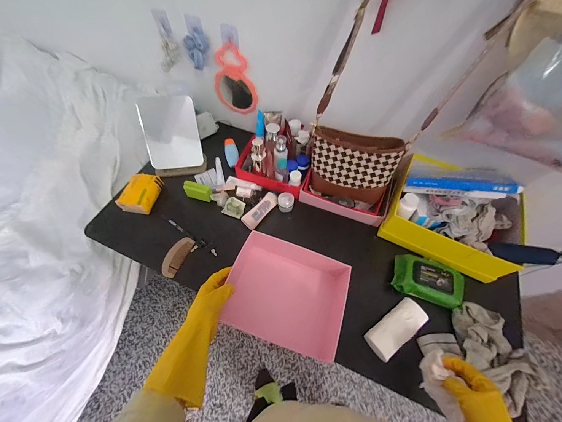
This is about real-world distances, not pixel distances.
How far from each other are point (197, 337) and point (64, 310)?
28.02 inches

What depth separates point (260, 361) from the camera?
1.152 meters

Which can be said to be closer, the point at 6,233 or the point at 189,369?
the point at 189,369

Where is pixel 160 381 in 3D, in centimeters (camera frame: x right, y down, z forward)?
(-17.2, 24.3, 33.8)

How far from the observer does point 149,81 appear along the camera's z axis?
1693mm

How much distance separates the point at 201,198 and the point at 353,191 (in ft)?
1.531

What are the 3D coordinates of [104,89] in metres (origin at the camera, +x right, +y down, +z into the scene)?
(-0.693, -0.475, 0.927)

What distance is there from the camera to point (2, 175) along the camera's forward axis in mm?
1091

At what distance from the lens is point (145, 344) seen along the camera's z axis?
47.47 inches

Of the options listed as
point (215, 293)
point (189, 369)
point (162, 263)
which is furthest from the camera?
point (162, 263)

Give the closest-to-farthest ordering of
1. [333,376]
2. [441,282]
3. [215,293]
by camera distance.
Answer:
[215,293], [441,282], [333,376]

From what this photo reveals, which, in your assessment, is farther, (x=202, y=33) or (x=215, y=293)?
(x=202, y=33)

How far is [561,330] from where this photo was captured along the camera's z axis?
4.218ft

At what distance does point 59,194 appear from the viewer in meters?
0.854

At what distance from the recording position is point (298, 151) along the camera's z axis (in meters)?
0.758

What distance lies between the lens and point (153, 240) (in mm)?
693

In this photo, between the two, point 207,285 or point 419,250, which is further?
point 419,250

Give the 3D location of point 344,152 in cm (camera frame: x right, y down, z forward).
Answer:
(16.5, -15.3, 61.3)

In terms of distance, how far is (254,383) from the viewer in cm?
110.5

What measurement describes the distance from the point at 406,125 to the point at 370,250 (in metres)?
0.361

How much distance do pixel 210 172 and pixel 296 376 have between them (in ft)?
3.331

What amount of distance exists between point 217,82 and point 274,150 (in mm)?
325

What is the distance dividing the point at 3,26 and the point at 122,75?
1.724ft
